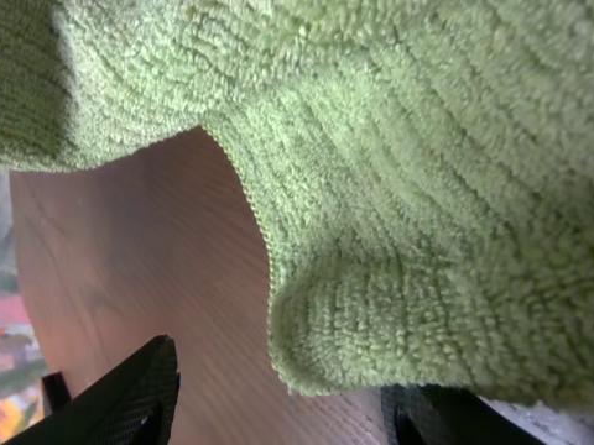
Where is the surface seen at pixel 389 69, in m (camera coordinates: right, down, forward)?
(0.019, -0.031, 0.082)

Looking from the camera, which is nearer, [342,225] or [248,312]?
[342,225]

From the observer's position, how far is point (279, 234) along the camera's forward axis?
0.117m

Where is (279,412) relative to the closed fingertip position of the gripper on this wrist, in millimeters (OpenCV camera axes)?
(-2, 31, 42)

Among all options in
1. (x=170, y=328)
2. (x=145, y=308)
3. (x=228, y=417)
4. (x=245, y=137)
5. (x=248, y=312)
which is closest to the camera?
(x=245, y=137)

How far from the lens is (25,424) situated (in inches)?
42.76

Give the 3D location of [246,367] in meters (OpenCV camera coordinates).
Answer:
(-0.019, 0.054, 0.149)

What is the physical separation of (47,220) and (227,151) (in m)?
0.382

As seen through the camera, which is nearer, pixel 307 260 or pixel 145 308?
pixel 307 260

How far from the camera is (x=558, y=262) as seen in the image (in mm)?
64

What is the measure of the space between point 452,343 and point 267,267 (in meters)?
0.070

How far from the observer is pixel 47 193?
0.400 meters

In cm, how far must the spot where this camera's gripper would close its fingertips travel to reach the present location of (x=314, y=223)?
3.7

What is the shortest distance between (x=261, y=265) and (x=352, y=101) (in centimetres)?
6.5

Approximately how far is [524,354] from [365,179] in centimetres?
4.5

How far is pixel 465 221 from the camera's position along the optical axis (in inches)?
2.99

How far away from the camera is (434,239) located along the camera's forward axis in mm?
81

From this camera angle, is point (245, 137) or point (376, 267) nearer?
point (376, 267)

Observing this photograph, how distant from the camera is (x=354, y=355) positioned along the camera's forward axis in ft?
0.277

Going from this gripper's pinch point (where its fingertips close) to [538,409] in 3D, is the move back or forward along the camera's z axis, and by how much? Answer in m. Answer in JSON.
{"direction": "back", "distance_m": 0.025}

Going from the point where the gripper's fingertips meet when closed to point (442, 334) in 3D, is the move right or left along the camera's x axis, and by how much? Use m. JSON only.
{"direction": "right", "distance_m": 0.031}

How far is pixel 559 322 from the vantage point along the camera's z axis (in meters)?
0.063

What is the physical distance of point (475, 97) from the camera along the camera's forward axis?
2.84 inches

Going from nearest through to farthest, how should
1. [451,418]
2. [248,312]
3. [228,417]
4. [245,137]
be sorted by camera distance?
[451,418] < [245,137] < [248,312] < [228,417]

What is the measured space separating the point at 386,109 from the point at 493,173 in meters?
0.026

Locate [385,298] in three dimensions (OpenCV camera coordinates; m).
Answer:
(0.019, 0.016, 0.086)

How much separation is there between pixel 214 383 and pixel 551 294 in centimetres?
14.2
